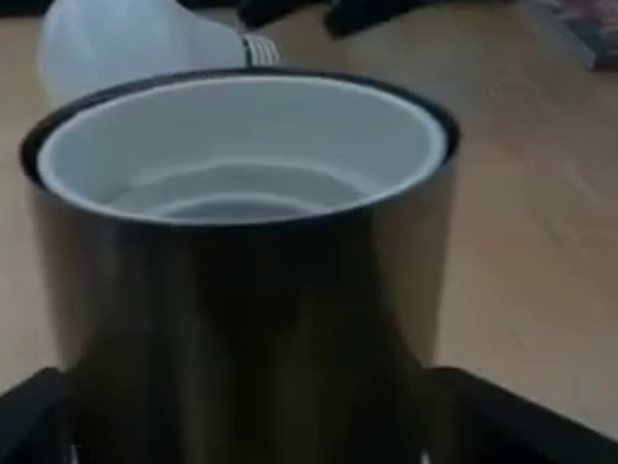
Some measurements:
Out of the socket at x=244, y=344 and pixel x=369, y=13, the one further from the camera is pixel x=369, y=13.
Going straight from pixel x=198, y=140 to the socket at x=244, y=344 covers 0.036 meters.
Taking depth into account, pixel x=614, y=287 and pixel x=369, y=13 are 0.149 meters apart.
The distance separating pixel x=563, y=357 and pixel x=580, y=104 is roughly 0.155 meters.
